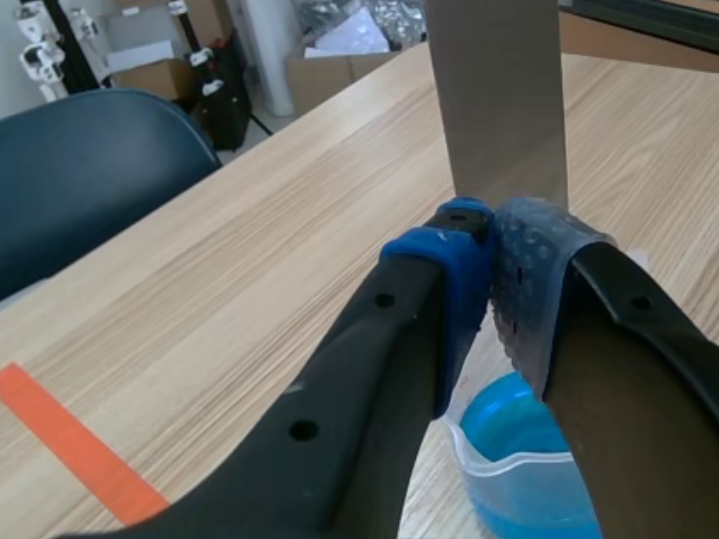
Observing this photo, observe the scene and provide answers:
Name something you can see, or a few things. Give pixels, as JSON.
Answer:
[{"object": "beaker", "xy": [517, 488]}, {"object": "plate", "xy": [478, 5]}]

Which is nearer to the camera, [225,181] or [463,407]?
[463,407]

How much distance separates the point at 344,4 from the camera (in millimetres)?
2298

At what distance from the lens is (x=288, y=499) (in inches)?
2.51

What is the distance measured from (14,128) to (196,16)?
1937 mm

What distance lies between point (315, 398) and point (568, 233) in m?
0.06

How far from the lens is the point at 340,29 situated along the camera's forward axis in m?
2.19

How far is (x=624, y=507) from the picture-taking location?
9.1 centimetres

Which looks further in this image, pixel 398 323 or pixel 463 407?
pixel 463 407

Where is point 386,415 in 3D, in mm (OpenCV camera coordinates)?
(3, 17, 80)

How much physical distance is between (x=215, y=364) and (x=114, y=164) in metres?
0.28

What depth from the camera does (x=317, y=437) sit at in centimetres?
7.2

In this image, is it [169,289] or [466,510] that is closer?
[466,510]

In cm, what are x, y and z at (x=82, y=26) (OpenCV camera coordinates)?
(-73.2, -64.7, 181.5)

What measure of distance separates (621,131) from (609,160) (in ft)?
0.14

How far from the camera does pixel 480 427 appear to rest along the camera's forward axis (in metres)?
0.29

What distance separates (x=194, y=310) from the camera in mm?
452

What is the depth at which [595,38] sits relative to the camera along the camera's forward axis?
75.2cm
